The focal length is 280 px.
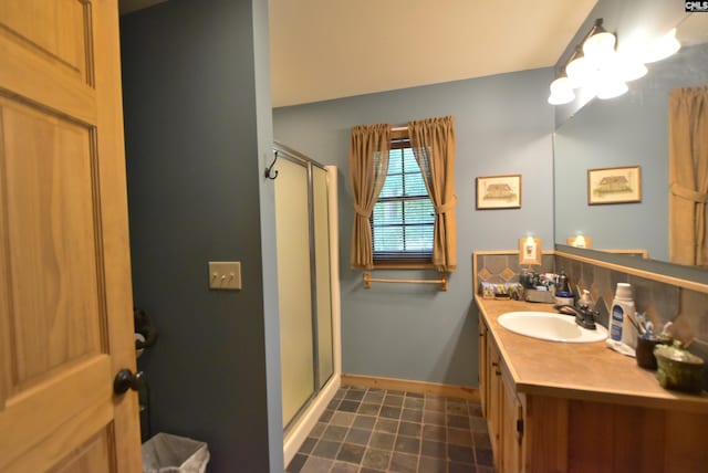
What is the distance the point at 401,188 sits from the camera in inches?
91.7

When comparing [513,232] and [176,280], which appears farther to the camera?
[513,232]

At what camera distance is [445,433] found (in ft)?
6.06

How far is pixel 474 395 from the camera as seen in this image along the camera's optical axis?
221cm

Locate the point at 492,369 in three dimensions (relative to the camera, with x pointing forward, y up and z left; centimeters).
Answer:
(156, -75, -78)

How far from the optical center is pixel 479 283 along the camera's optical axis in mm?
2172

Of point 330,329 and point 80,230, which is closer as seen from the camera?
point 80,230

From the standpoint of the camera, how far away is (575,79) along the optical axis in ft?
5.22

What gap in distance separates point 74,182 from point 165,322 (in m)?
0.88

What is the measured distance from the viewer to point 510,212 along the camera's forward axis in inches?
83.7

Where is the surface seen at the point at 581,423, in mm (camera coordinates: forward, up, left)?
(893, -604, -733)

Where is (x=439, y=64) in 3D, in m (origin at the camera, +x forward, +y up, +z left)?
(1.97, 1.22, -0.61)

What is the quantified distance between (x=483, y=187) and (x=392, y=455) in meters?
1.94

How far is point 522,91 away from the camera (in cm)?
207

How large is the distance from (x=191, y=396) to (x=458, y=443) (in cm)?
160

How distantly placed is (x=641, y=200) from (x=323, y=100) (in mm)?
2217

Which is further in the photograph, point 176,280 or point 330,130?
point 330,130

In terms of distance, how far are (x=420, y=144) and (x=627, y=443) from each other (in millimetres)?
1947

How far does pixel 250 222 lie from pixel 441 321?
68.9 inches

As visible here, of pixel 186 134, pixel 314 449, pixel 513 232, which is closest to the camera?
pixel 186 134

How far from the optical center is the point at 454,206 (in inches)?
85.0

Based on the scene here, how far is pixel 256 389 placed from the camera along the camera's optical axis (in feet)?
4.01

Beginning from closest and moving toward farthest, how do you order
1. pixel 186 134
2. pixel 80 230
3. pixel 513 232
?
pixel 80 230 → pixel 186 134 → pixel 513 232
